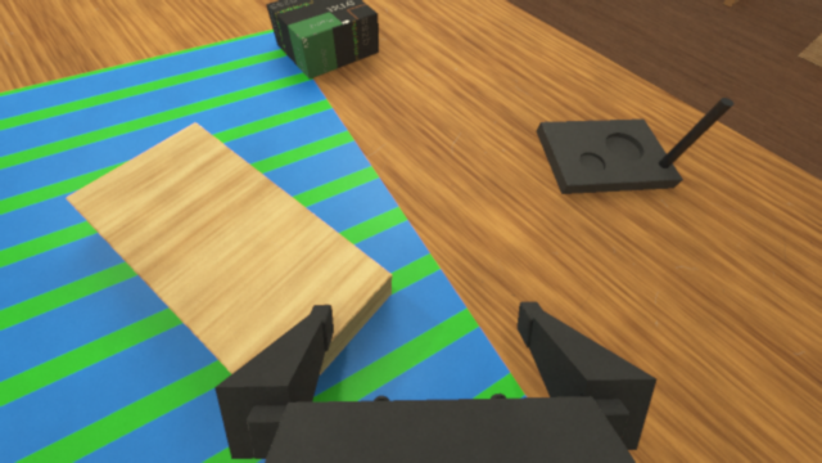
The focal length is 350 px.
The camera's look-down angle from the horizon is 59°.
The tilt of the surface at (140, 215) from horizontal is 0°.
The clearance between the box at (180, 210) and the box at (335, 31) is 11.5 centimetres.
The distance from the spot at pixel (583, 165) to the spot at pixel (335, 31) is 24.7 centimetres.
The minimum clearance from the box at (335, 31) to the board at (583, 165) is 18.0 centimetres.
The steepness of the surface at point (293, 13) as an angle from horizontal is 0°.
